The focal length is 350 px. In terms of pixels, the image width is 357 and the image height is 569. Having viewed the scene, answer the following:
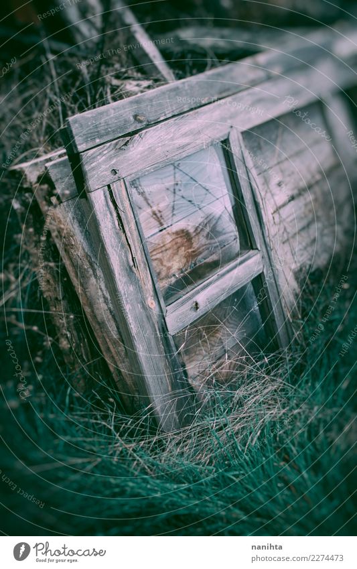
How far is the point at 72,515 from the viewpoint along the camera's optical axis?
126 cm

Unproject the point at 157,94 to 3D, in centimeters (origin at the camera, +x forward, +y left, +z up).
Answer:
(134, 8, 74)

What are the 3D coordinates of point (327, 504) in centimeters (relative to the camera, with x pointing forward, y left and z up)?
(122, -53, -78)

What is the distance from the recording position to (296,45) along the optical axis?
2232 millimetres

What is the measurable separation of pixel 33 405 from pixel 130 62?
5.67 feet

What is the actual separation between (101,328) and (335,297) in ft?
4.60

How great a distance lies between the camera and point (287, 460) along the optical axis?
4.71 feet

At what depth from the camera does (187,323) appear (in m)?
1.43

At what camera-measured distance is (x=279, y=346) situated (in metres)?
1.83

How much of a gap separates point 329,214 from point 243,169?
1056 mm

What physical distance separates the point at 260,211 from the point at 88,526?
4.97 ft

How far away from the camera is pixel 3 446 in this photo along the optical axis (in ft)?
4.48

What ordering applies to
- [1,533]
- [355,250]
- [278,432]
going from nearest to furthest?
[1,533] → [278,432] → [355,250]

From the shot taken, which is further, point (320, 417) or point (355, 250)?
point (355, 250)

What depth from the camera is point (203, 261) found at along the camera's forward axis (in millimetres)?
1528

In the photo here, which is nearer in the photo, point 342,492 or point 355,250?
point 342,492

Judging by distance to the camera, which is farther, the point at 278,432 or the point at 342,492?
the point at 278,432

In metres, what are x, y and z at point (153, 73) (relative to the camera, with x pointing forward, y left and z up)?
(1.74, 0.12, 1.06)

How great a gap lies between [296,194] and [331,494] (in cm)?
159

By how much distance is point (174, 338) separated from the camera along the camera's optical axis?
145 cm

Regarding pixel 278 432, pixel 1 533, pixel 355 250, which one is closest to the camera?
pixel 1 533

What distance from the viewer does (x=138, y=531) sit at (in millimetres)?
1264

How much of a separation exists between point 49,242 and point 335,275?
178 centimetres
